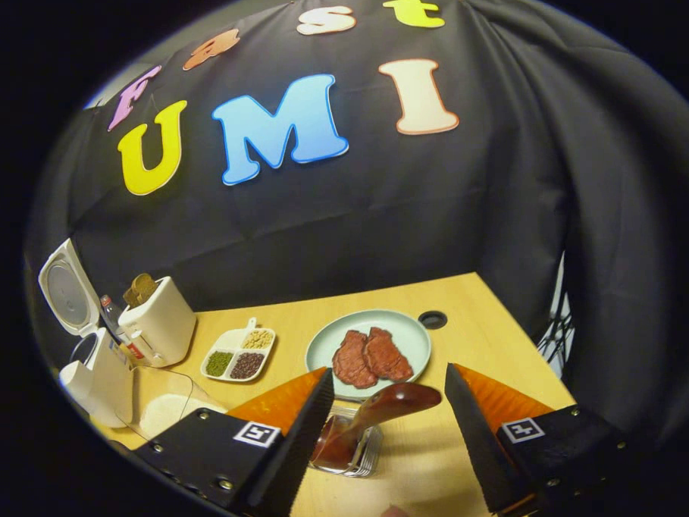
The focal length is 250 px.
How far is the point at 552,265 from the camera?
51.3 centimetres

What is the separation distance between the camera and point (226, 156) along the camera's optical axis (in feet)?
1.96

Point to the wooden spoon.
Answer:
(386,408)

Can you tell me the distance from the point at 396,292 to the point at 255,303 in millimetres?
477

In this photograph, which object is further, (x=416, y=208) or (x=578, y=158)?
(x=416, y=208)

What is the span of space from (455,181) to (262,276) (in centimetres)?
64.6

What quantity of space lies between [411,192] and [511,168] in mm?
304

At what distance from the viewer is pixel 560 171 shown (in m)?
0.41

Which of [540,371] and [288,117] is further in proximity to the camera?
[288,117]

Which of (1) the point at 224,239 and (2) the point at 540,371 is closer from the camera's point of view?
(2) the point at 540,371

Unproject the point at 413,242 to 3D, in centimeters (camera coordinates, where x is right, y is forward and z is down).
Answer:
(19.5, 67.4, -5.1)

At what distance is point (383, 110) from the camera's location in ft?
1.82

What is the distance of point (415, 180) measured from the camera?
611 mm

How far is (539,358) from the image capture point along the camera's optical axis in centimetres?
24.2

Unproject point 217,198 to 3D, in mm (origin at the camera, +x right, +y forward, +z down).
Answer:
(-382, 640, -200)

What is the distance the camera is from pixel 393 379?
0.30 meters

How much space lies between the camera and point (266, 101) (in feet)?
1.78

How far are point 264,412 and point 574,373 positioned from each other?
0.80 m
